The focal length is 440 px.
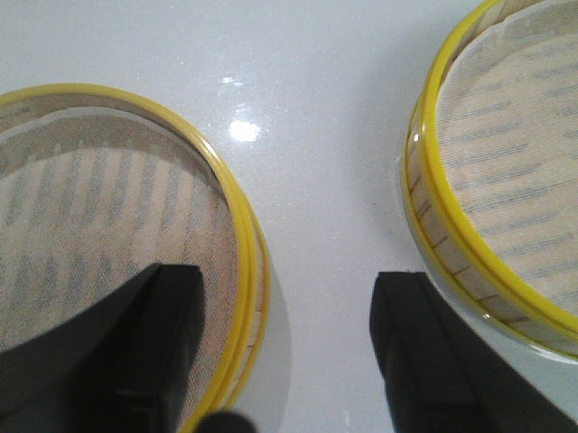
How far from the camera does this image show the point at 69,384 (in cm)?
6.8

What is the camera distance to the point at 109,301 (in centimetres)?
9.0

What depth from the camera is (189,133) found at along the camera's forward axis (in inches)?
9.72

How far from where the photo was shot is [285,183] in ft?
0.970

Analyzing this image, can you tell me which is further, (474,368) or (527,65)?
(527,65)

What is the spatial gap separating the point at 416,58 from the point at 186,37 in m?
0.171

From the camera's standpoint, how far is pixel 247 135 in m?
0.309

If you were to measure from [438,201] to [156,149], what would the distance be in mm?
174

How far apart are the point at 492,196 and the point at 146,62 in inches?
10.09

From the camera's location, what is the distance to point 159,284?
10.4cm

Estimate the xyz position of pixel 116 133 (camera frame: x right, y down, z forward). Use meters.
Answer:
(-0.111, -0.041, 0.287)

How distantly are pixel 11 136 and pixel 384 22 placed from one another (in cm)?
26.8

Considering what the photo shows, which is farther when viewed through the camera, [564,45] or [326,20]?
[326,20]

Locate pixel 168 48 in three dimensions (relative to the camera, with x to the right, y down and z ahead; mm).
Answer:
(-91, -112, 336)

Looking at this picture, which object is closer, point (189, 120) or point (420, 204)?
point (420, 204)

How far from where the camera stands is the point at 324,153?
0.299m

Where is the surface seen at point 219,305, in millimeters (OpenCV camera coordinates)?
(-39, 61, 247)

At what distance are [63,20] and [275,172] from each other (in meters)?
0.214

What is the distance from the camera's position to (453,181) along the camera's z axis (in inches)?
10.07

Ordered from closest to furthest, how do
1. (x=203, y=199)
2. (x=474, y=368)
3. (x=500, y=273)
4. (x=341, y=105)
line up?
1. (x=474, y=368)
2. (x=500, y=273)
3. (x=203, y=199)
4. (x=341, y=105)

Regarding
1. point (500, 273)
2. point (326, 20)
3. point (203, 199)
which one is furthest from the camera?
point (326, 20)

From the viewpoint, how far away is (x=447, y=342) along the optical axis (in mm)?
84

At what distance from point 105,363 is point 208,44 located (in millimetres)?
296
